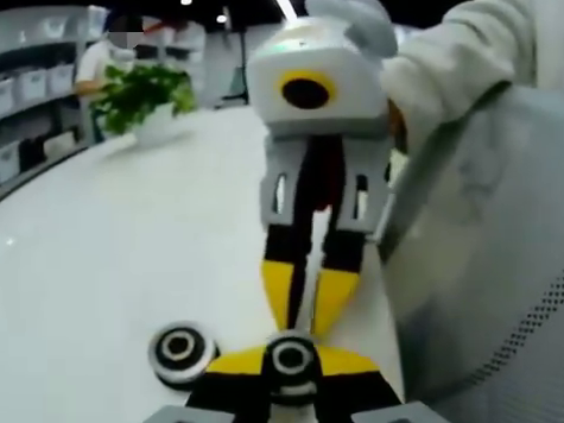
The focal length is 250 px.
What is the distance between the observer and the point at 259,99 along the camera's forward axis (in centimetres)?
12.5

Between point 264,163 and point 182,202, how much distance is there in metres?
0.187

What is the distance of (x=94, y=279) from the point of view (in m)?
0.191

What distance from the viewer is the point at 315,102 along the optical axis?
119 mm

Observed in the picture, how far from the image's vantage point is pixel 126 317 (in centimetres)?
15.6

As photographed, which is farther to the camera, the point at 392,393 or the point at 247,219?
the point at 247,219

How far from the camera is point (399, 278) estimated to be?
0.710 feet

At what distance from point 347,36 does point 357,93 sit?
30 millimetres

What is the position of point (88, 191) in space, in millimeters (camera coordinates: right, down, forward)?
(-406, -50, 417)

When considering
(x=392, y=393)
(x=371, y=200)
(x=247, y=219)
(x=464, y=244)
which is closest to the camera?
(x=392, y=393)

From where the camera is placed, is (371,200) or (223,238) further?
(223,238)

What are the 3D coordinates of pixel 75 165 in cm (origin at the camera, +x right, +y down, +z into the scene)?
(-75.1, -18.4, 68.3)

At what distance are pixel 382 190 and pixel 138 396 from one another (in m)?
0.190

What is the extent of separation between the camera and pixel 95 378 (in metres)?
0.105

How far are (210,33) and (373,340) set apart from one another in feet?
18.625

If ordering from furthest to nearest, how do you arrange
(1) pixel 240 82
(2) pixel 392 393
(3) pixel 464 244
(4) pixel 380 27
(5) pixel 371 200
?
(1) pixel 240 82 > (3) pixel 464 244 > (5) pixel 371 200 > (4) pixel 380 27 > (2) pixel 392 393

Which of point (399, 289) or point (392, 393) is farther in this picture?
point (399, 289)

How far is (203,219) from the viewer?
28.7 centimetres

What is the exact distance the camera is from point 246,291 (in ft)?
0.609

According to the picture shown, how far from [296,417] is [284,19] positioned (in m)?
5.628

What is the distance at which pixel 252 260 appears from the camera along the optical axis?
21.9 centimetres

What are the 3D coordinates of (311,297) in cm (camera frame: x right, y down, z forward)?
(2.2, 6.4, 17.9)

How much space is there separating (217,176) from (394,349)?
366 millimetres
